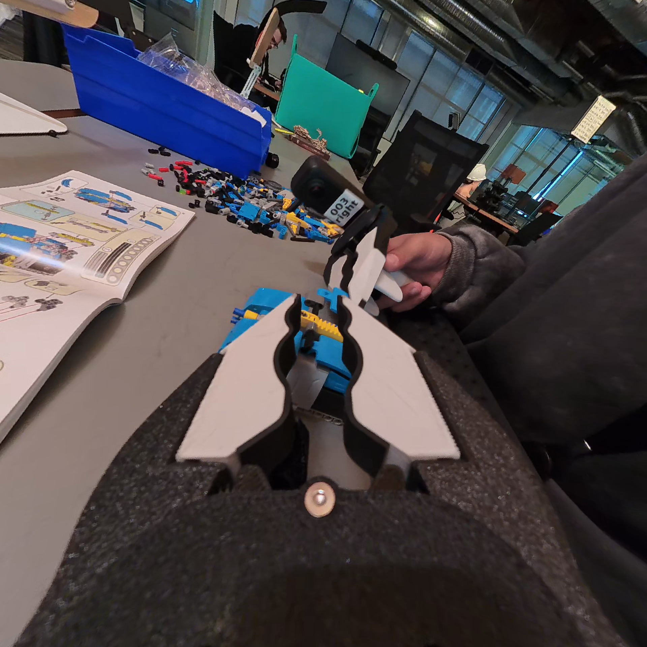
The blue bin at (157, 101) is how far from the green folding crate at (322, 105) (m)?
1.046 m
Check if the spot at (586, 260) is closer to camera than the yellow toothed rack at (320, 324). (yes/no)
No
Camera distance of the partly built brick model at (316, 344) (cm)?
17.5 cm
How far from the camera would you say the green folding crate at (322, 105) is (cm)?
121.9 cm
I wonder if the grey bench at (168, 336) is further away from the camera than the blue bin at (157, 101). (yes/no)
No
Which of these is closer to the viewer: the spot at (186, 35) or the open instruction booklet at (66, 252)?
The open instruction booklet at (66, 252)
